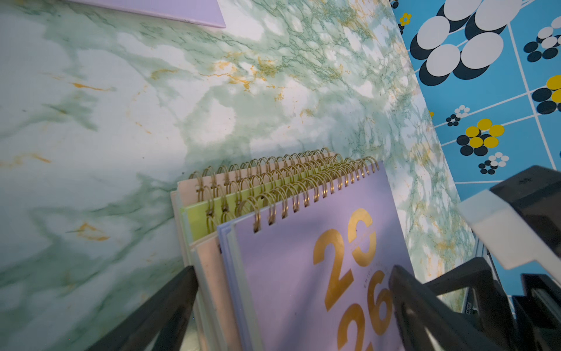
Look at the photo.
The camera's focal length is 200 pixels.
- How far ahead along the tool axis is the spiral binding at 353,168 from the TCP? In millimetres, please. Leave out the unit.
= 77
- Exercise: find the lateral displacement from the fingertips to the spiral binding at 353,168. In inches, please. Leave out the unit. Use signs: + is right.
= 2.0
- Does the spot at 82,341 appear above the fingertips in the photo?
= no
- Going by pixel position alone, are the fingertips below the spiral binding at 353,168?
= yes
